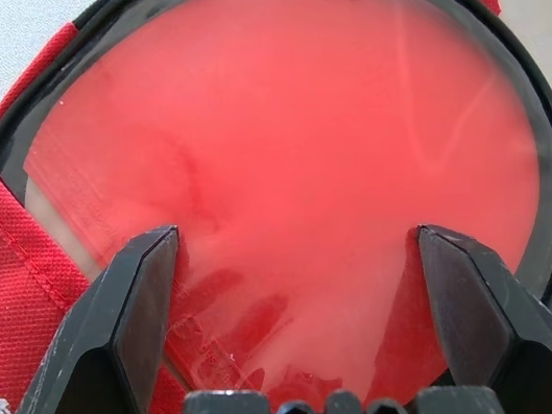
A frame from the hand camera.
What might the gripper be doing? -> Possibly reaching for a bag
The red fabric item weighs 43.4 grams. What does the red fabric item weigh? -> The red fabric item weighs 43.4 grams.
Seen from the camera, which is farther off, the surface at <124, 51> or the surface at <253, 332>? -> The surface at <124, 51>
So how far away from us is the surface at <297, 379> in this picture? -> 11.6 centimetres
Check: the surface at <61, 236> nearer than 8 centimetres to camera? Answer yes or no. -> No
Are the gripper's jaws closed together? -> No, they're apart
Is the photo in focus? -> Mostly, slightly soft
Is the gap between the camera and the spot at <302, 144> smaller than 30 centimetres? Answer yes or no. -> Yes
